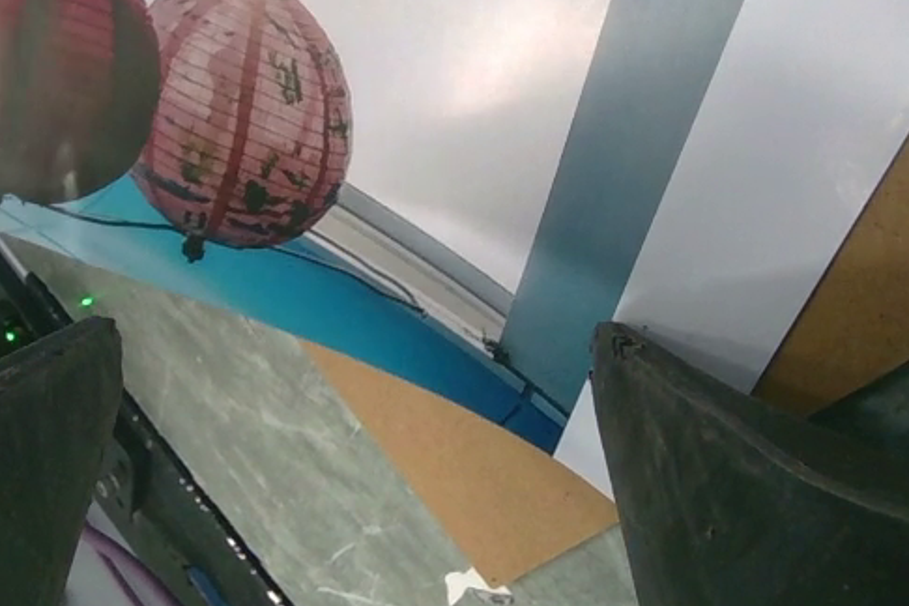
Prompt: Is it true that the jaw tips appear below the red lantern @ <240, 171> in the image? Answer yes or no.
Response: yes

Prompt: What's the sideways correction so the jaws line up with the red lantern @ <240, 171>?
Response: left 2.6 centimetres

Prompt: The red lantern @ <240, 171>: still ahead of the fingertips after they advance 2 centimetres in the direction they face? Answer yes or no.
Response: yes

